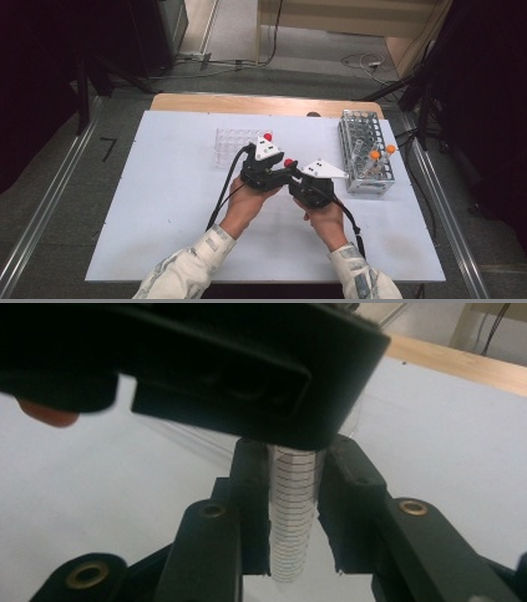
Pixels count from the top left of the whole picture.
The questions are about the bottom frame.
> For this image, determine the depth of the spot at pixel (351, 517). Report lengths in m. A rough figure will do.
0.08 m
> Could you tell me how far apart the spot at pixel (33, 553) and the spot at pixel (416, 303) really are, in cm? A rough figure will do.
249 cm
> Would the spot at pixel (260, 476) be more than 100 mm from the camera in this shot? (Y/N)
N
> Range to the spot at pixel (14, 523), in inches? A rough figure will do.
9 in
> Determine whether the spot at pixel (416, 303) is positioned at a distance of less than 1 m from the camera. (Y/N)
N
